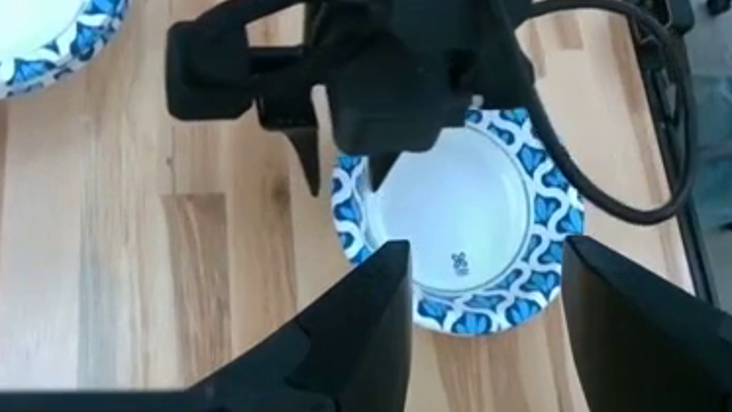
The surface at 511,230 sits 47.8 cm from the camera.
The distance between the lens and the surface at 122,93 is 44.3 cm.
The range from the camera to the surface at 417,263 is 45.6 cm.
